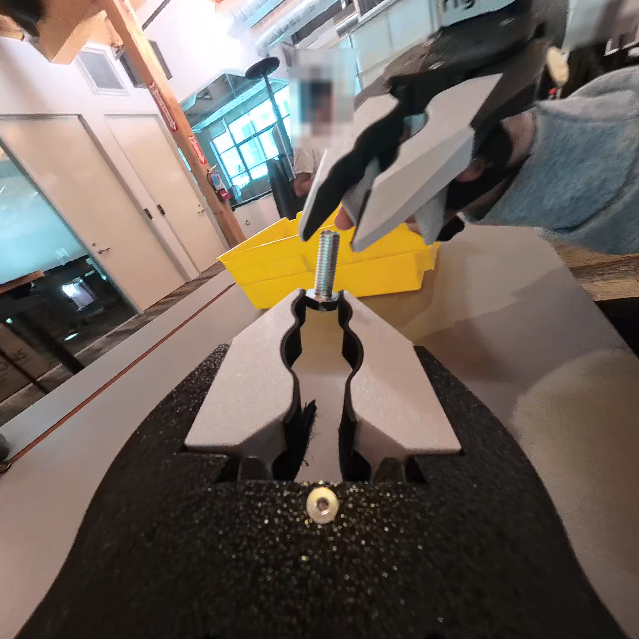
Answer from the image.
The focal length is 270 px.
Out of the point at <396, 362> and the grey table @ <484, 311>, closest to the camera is the point at <396, 362>.
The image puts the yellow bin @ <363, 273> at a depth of 33.1 centimetres.
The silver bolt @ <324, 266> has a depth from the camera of 12.8 centimetres.
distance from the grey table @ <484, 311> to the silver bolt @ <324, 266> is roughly 19.6 centimetres
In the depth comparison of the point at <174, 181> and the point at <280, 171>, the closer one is the point at <280, 171>.
